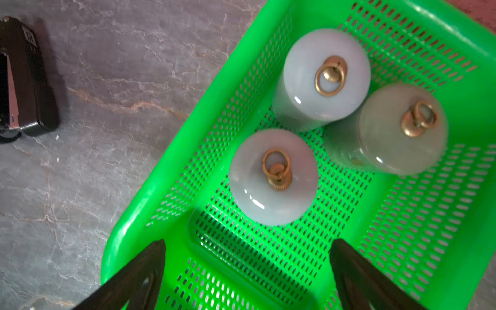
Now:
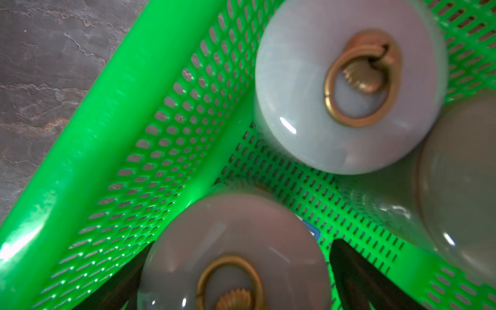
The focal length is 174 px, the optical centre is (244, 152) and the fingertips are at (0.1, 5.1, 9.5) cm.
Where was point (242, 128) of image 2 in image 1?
[264, 110]
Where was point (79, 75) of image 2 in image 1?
[155, 73]
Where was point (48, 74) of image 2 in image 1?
[134, 72]
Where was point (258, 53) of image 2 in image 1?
[285, 64]
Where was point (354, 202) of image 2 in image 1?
[334, 155]
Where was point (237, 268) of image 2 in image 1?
[279, 154]
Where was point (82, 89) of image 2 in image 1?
[157, 83]
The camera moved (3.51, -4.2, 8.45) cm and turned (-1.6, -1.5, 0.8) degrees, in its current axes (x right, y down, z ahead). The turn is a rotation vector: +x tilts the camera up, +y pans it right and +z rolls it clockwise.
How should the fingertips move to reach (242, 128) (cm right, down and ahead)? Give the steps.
Same point in image 1: (264, 110)
Lens distortion: small
Without the rotation = (264, 110) rotated by (1.6, 1.5, -0.8) degrees = (268, 104)
Disparity in x = 268 - 242 = 26 px
Pixels from centre = 268 - 244 = 24 px
Depth = (focal length × move right - pixels from centre × move ahead) / disparity = (174 × 3.51 - 24 × 8.45) / 26 = (610.74 - 202.8) / 26 = 407.94 / 26 = 15.7 cm
Right of the camera ≈ -0.2 cm
Down from the camera ≈ -2.0 cm
From the fingertips = (right, down, depth) - fingertips = (-0.2, -2.0, 15.7) - (0.1, 5.1, 9.5) = (-0.3, -7.1, 6.2) cm
Between the fingers? no
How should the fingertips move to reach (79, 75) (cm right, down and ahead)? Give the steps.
Same point in image 1: (155, 73)
Lens distortion: small
Without the rotation = (155, 73) rotated by (1.6, 1.5, -0.8) degrees = (158, 69)
Disparity in x = 158 - 79 = 79 px
Pixels from centre = 158 - 244 = -86 px
Depth = (focal length × move right - pixels from centre × move ahead) / disparity = (174 × 3.51 - (-86) × 8.45) / 79 = (610.74 - (-726.7)) / 79 = 1337.44 / 79 = 16.9 cm
Right of the camera ≈ -16.1 cm
Down from the camera ≈ -7.0 cm
From the fingertips = (right, down, depth) - fingertips = (-16.1, -7.0, 16.9) - (0.1, 5.1, 9.5) = (-16.2, -12.1, 7.4) cm
Between the fingers? no
